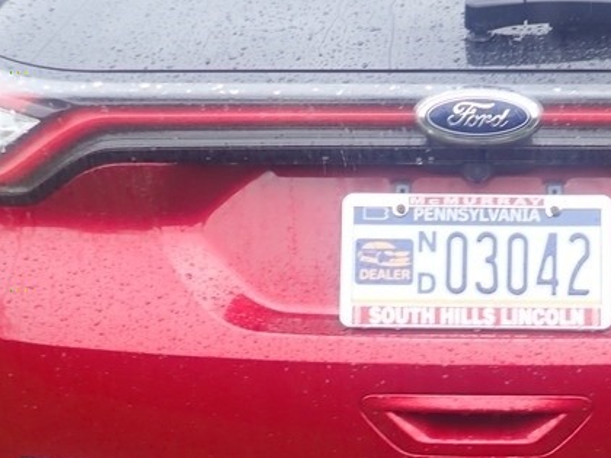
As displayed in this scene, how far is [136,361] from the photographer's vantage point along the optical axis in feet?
5.14

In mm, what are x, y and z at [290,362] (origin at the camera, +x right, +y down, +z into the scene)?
(-20, 173, 1523)

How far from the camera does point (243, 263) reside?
158 centimetres

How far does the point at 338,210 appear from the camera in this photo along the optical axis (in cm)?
157

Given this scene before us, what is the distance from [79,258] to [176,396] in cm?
23

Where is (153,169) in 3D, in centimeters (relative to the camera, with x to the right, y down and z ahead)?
(-20, -8, 160)

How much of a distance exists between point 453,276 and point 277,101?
32cm

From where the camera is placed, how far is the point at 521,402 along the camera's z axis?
1477 mm

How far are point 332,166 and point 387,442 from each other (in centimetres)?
37

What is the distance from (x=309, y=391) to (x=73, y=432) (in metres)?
0.33

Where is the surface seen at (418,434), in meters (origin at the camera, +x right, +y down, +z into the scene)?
(0.15, 0.27, 1.51)

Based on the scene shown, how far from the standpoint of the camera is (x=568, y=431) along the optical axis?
4.84 ft

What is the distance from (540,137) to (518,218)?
0.11m

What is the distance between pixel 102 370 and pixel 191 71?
412 mm

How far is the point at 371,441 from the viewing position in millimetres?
1513

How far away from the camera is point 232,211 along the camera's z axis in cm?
160

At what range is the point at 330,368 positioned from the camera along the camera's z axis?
151cm

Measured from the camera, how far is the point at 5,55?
68.4 inches
